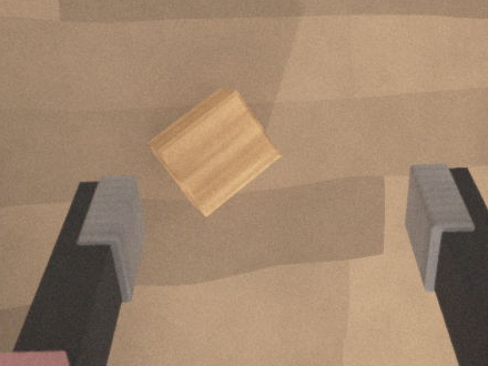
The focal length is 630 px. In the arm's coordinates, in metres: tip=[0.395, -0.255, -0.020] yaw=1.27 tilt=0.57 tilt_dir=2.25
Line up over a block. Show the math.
Block: pixel (215, 150)
Going straight down, the gripper lands at: (201, 158)
Offset right in the image ≈ 0.005 m
Offset up in the image ≈ 0.003 m
Image right, in the arm's axes = (cos(yaw), sin(yaw)) = (cos(1.27), sin(1.27)) = (0.296, 0.955)
Image up, in the arm's axes = (-sin(yaw), cos(yaw)) = (-0.955, 0.296)
Move = offset right × image right + offset up × image up = 0.005 × (0.296, 0.955) + 0.003 × (-0.955, 0.296) = (-0.001, 0.006) m
Target = tip + move = (0.395, -0.255) + (-0.001, 0.006) = (0.394, -0.249) m
Distance to move = √((-0.001)² + 0.006²) = 0.006 m
Lined up before the move (within 0.02 m)? 0.006 < 0.02, so yes
